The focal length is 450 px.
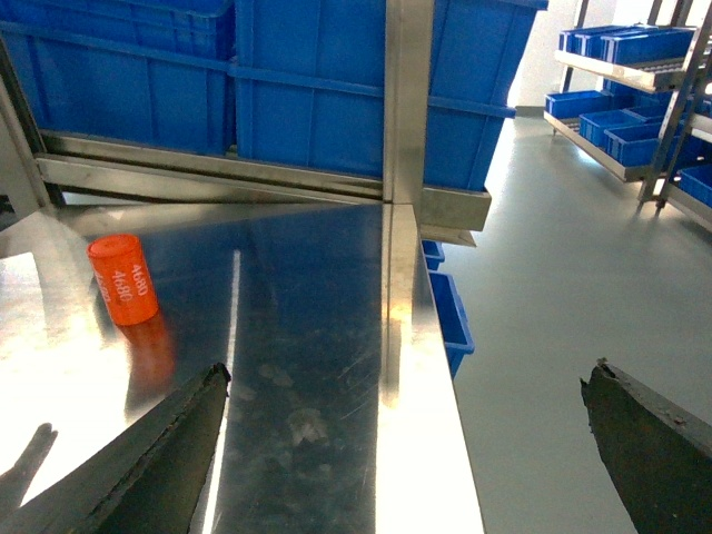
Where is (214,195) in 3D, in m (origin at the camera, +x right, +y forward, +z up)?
(-0.252, 0.760, 0.139)

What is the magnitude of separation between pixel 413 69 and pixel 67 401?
579 millimetres

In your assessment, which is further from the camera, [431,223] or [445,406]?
[431,223]

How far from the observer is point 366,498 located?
297 millimetres

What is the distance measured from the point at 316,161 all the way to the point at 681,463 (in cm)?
78.2

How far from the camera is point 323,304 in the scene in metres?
0.50

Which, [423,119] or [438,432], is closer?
[438,432]

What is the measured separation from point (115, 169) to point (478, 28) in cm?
62.4

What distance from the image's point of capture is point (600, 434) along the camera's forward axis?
0.09 m

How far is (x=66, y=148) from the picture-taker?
0.77 m

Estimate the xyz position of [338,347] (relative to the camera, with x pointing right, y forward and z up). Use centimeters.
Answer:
(-2.3, 43.5, -6.9)

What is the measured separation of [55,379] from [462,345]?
0.80 metres

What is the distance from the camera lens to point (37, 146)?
0.73 m

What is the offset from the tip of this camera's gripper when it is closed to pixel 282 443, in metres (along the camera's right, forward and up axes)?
(-0.070, 0.236, -0.103)

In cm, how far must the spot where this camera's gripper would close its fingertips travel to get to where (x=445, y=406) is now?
28.6

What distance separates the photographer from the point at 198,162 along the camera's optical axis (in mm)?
774

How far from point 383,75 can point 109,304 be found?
533mm

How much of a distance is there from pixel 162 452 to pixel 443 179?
2.588 feet

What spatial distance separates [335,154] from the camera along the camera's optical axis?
0.80 metres

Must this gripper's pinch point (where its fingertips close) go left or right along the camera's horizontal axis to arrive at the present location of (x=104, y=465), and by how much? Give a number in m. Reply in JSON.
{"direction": "left", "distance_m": 0.051}

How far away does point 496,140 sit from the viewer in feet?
2.51

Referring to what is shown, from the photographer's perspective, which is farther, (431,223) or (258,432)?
(431,223)

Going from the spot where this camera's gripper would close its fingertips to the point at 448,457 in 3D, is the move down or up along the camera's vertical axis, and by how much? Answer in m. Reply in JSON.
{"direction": "down", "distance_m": 0.109}

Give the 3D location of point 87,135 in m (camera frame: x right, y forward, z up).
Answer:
(-0.515, 0.835, 0.267)

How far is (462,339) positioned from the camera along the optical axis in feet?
3.41
